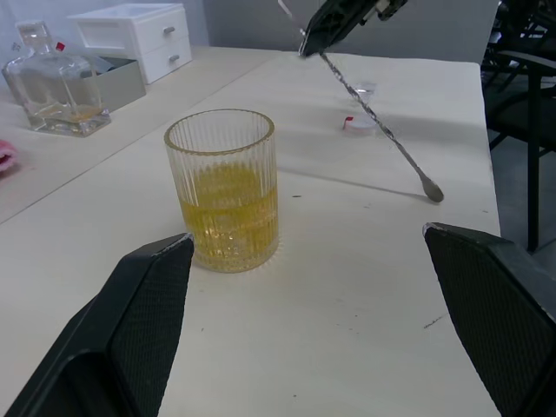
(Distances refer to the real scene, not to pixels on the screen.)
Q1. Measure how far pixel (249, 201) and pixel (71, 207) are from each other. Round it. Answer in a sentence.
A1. Between pixel (249, 201) and pixel (71, 207), the distance is 20 cm.

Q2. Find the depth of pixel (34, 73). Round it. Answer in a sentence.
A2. Measured from the camera, pixel (34, 73) is 40 cm away.

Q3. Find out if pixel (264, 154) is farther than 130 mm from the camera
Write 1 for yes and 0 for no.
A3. 1

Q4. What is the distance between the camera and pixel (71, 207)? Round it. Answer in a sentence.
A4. The z-distance from the camera to pixel (71, 207) is 31 cm.

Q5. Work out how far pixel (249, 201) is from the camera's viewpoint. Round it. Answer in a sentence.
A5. Pixel (249, 201) is at a depth of 21 cm.

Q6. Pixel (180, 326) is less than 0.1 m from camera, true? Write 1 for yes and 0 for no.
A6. 1

